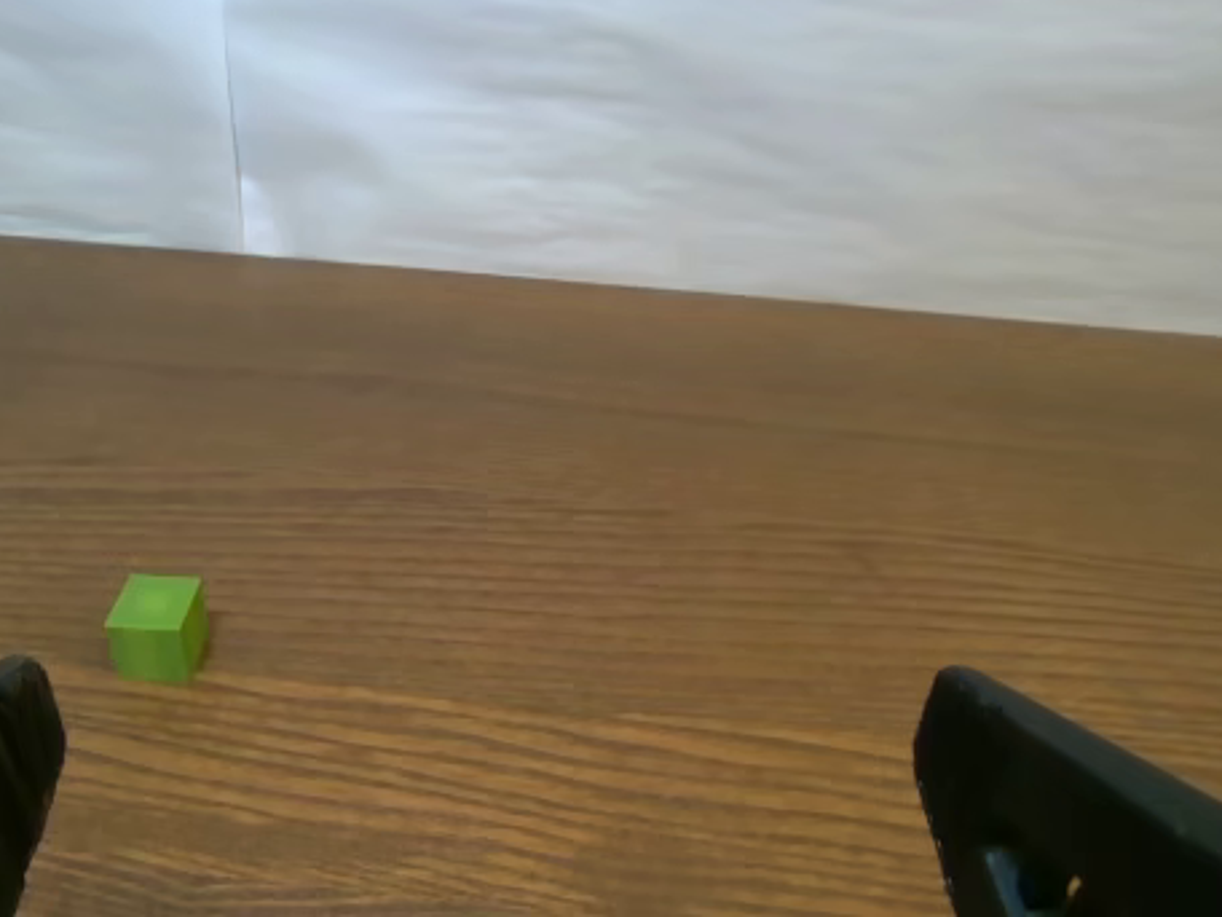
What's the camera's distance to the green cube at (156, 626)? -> Approximately 30.4 cm
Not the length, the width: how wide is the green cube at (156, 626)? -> Approximately 3.5 cm
